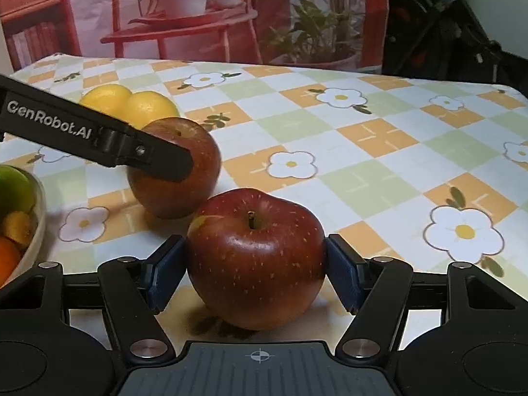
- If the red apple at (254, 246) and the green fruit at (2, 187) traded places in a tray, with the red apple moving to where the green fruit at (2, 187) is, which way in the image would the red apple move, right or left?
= left
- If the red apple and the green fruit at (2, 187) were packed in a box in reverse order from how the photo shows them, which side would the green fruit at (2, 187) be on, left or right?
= right
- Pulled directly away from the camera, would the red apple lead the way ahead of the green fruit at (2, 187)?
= no
